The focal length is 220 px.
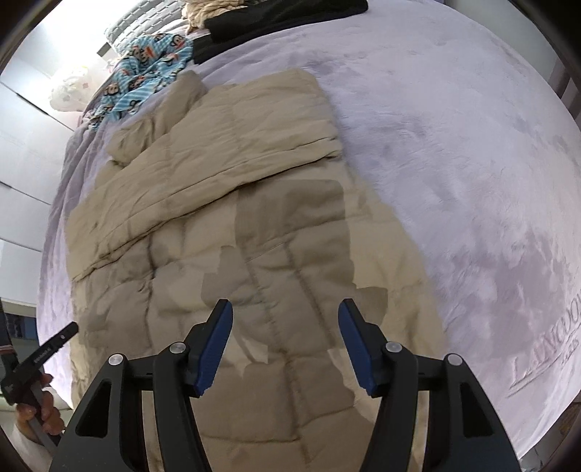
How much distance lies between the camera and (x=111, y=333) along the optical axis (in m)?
0.207

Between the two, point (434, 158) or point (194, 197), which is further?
point (194, 197)

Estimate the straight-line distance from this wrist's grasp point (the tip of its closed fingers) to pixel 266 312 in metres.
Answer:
0.045

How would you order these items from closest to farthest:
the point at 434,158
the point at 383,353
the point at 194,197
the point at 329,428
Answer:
the point at 383,353, the point at 329,428, the point at 434,158, the point at 194,197

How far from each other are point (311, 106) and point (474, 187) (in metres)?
0.187

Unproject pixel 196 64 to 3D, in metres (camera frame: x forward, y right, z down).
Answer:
(0.384, -0.221, -0.455)

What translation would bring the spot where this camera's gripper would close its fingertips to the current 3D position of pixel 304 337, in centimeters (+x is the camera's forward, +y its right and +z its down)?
(2.1, 1.2, 2.6)

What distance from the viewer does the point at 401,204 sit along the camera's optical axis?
7.09 inches

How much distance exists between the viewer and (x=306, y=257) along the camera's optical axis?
0.579 feet

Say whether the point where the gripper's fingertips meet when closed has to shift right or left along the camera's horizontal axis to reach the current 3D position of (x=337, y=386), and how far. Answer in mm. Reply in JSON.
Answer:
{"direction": "right", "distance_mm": 34}

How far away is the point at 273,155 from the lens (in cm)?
20.0

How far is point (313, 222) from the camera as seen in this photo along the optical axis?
186mm

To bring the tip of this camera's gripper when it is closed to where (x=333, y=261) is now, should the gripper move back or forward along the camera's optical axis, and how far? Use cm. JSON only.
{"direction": "forward", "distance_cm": 3.5}

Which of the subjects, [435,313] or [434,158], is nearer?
[435,313]

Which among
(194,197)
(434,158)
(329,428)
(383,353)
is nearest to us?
(383,353)

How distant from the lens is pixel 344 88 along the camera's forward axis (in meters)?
0.233

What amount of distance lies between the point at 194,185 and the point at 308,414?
236 mm

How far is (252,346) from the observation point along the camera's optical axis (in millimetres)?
159

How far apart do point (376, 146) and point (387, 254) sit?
0.402ft

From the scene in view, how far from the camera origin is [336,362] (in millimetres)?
137

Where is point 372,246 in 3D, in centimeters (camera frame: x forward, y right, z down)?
(15.8, 6.4, -0.1)

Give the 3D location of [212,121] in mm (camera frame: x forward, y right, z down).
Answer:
(237, -91, -158)

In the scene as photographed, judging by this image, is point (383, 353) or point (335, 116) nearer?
point (383, 353)

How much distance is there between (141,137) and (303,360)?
395 millimetres

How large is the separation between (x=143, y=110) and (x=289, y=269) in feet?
1.714

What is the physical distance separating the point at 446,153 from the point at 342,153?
4.37 inches

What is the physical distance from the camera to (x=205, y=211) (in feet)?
0.761
